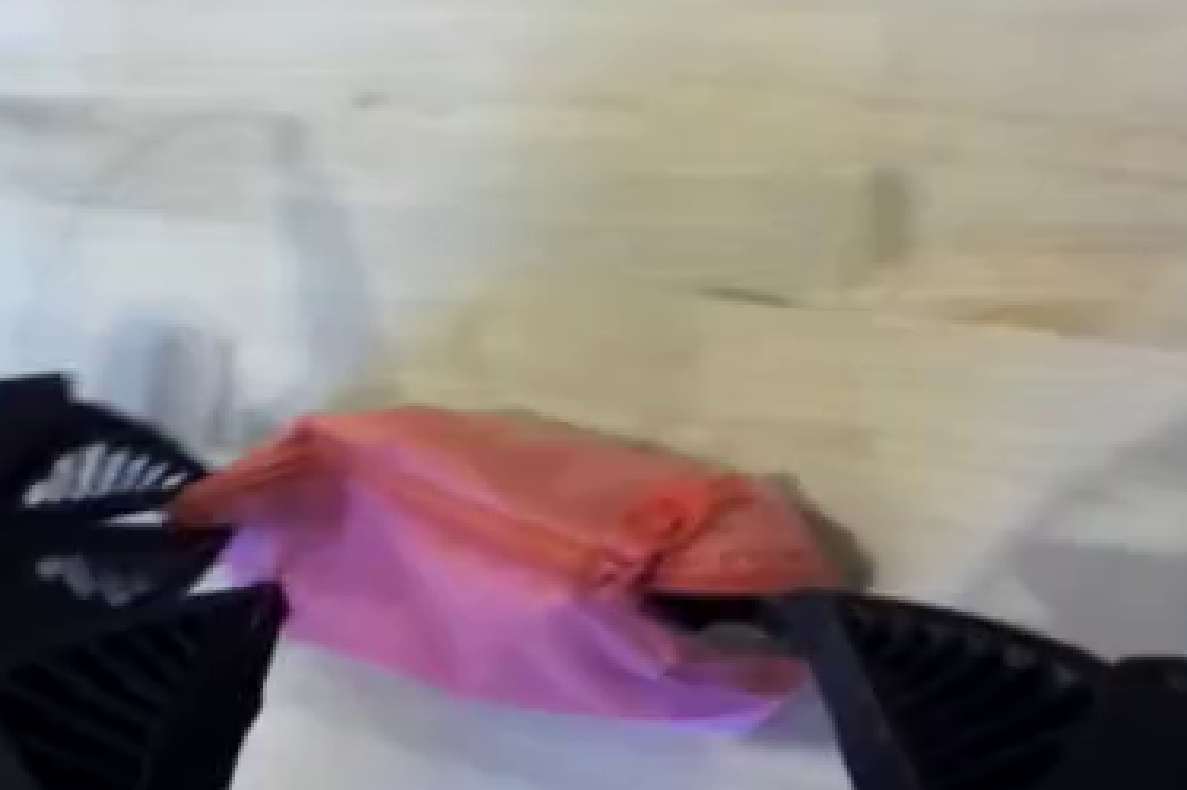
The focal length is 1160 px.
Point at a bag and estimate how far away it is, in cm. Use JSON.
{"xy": [464, 537], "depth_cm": 33.9}
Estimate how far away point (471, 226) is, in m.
0.430
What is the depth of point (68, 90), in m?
0.525
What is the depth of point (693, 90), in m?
0.393
